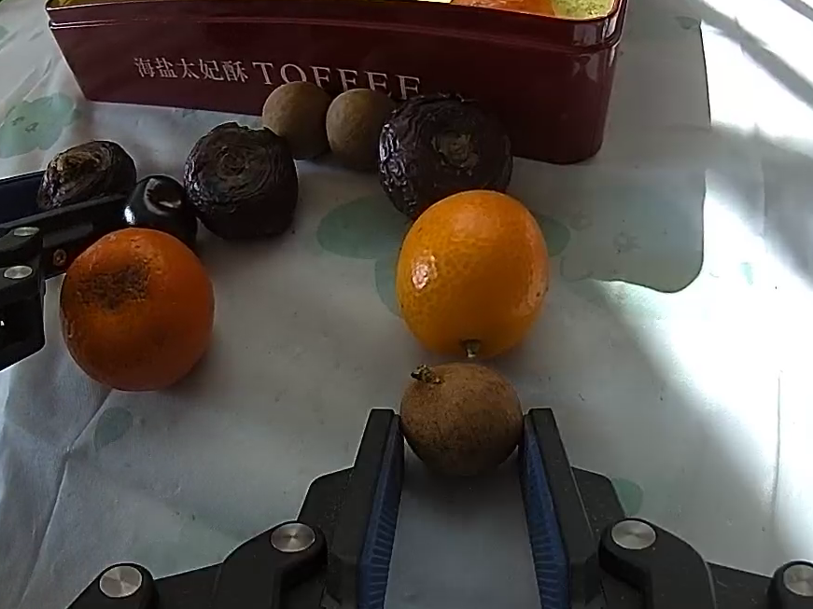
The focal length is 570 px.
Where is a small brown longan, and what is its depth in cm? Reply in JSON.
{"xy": [460, 419], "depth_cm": 10.8}
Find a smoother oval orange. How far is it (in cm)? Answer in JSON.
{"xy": [472, 274], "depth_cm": 11.9}
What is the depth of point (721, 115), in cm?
18.9
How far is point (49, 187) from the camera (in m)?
0.150
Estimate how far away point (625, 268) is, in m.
0.153
